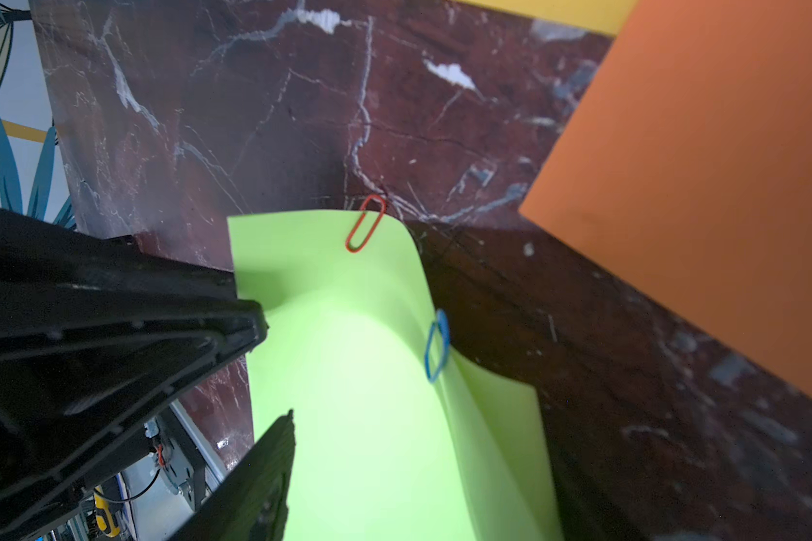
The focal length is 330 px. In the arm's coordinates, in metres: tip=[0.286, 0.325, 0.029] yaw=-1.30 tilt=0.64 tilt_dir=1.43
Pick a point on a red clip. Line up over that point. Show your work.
Red clip: at (354, 249)
Going straight down, the gripper lands at: (431, 402)
Error right in the picture ≈ -0.033 m
Error up in the picture ≈ 0.043 m
Picture right, in the arm's axes = (cos(yaw), sin(yaw)) = (cos(-1.30), sin(-1.30)) = (0.267, -0.964)
Picture up, in the arm's axes = (-sin(yaw), cos(yaw)) = (0.964, 0.267)
Move = error right × picture right + error up × picture up = -0.033 × (0.267, -0.964) + 0.043 × (0.964, 0.267) = (0.033, 0.043) m
New position = tip + move = (0.286, 0.325) + (0.033, 0.043) = (0.319, 0.368) m
Length of the move = √(0.033² + 0.043²) = 0.054 m
Lined up before the move (within 0.02 m)? 0.054 ≥ 0.02, so no
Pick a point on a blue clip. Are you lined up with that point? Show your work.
Blue clip: at (441, 322)
Going straight down, the gripper lands at: (431, 402)
Error right in the picture ≈ 0.002 m
Error up in the picture ≈ 0.025 m
Picture right, in the arm's axes = (cos(yaw), sin(yaw)) = (cos(-1.30), sin(-1.30)) = (0.267, -0.964)
Picture up, in the arm's axes = (-sin(yaw), cos(yaw)) = (0.964, 0.267)
Move = error right × picture right + error up × picture up = 0.002 × (0.267, -0.964) + 0.025 × (0.964, 0.267) = (0.025, 0.005) m
New position = tip + move = (0.286, 0.325) + (0.025, 0.005) = (0.311, 0.330) m
Length of the move = √(0.025² + 0.005²) = 0.025 m
Lined up (within 0.02 m)? 0.025 ≥ 0.02, so no
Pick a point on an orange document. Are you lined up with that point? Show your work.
Orange document: at (706, 183)
Going straight down, the gripper lands at: (431, 402)
Error right in the picture ≈ 0.057 m
Error up in the picture ≈ 0.067 m
Picture right, in the arm's axes = (cos(yaw), sin(yaw)) = (cos(-1.30), sin(-1.30)) = (0.267, -0.964)
Picture up, in the arm's axes = (-sin(yaw), cos(yaw)) = (0.964, 0.267)
Move = error right × picture right + error up × picture up = 0.057 × (0.267, -0.964) + 0.067 × (0.964, 0.267) = (0.080, -0.037) m
New position = tip + move = (0.286, 0.325) + (0.080, -0.037) = (0.366, 0.288) m
Length of the move = √(0.080² + (-0.037)²) = 0.088 m
Lined up (within 0.02 m)? 0.088 ≥ 0.02, so no
